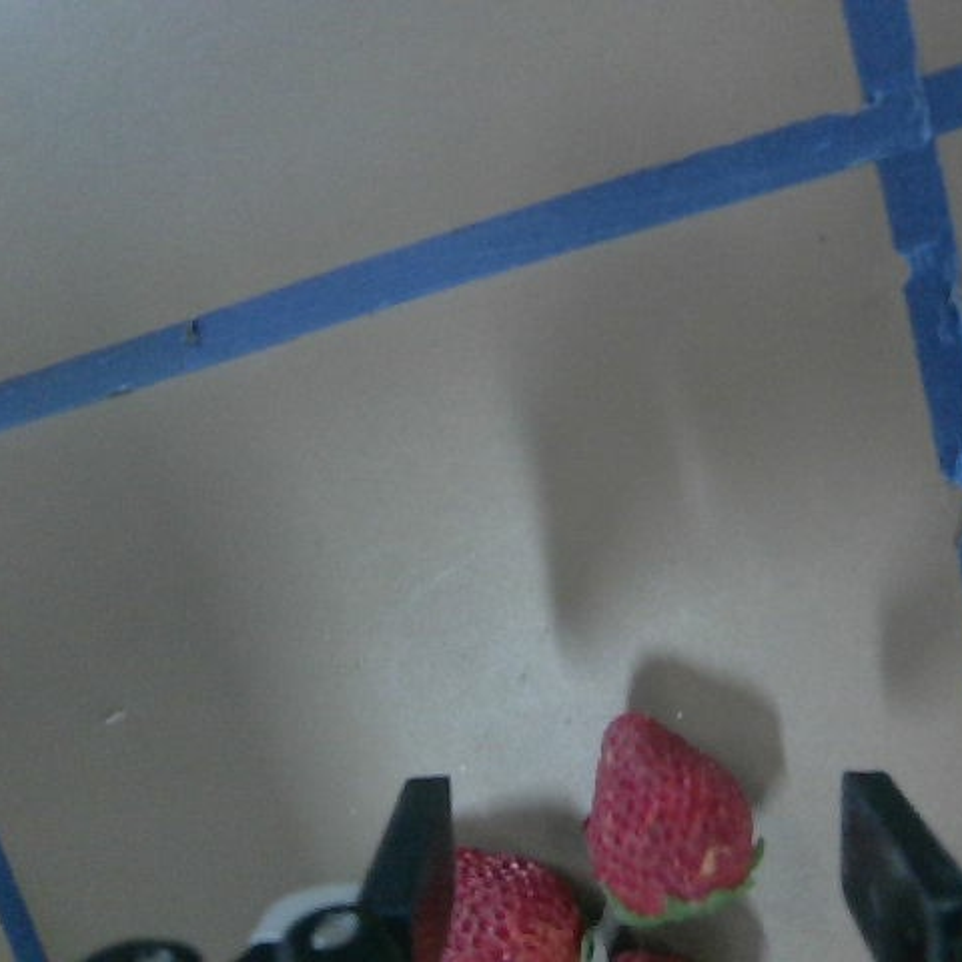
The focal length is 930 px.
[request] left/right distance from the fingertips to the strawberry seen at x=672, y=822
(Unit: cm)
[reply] Right 0.5 cm
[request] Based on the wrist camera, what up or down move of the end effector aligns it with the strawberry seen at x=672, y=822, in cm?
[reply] Down 0.2 cm
